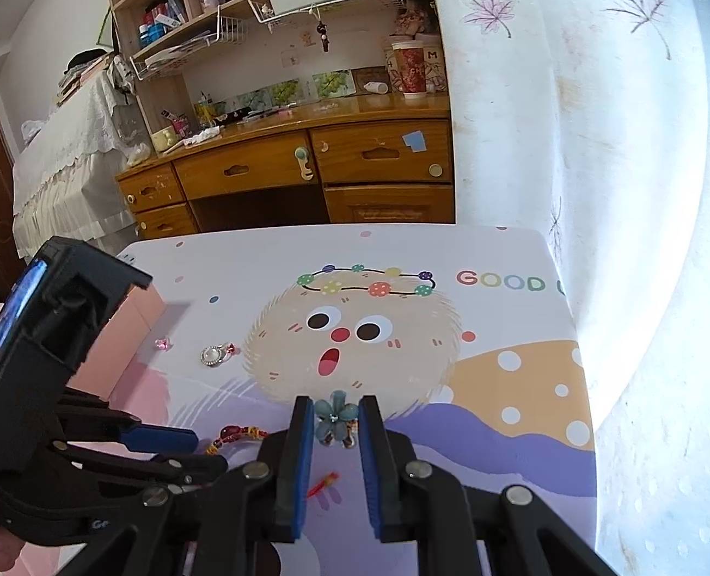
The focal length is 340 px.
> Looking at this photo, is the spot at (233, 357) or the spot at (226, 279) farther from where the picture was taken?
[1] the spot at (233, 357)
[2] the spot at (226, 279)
[2]
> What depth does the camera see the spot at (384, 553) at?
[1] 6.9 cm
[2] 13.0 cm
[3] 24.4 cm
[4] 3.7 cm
[2]
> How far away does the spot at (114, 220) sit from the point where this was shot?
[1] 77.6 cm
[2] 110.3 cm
[2]
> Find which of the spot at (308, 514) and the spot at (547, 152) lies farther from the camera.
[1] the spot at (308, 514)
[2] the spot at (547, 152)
[2]
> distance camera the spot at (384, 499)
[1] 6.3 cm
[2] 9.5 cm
[1]
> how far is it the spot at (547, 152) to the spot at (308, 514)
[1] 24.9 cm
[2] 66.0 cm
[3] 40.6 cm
[3]
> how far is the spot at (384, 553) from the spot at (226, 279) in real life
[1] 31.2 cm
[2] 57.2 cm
[1]
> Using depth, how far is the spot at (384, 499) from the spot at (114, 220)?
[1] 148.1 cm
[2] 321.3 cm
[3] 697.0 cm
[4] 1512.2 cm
[1]
